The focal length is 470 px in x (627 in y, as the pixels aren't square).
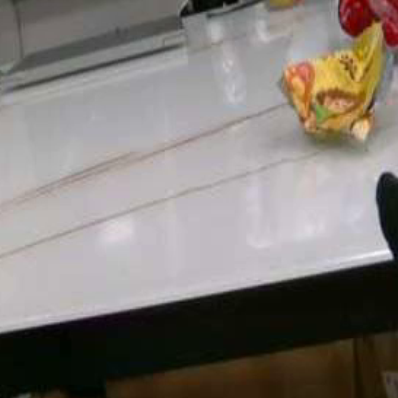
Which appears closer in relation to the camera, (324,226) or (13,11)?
(324,226)

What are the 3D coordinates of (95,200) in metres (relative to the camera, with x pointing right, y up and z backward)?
(-0.079, -0.001, -0.353)

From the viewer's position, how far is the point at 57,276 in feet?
0.919

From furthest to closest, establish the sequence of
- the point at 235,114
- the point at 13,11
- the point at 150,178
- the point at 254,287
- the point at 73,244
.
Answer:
the point at 13,11
the point at 235,114
the point at 150,178
the point at 73,244
the point at 254,287

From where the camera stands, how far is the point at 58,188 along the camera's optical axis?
0.382 metres

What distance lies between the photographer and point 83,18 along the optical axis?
249.9cm

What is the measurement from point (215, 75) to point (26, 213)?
0.922 feet

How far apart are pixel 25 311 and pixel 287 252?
146 mm

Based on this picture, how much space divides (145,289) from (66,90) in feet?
1.468

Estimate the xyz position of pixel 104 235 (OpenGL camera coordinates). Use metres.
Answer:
(-0.063, -0.018, -0.310)

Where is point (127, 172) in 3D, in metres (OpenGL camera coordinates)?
(-0.059, 0.016, -0.383)

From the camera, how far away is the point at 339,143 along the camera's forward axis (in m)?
0.358

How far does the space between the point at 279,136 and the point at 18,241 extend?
0.209 m

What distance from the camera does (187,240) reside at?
11.36 inches

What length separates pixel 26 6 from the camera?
245.2cm

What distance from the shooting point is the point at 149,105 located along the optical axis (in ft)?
1.706

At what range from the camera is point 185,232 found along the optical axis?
0.968 ft

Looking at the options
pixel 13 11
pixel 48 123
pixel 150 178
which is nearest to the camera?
pixel 150 178

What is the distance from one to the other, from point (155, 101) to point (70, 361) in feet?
0.992

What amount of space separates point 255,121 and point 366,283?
0.613 ft

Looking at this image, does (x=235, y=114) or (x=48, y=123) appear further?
(x=48, y=123)

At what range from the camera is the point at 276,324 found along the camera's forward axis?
0.271m

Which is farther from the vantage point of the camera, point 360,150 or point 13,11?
point 13,11
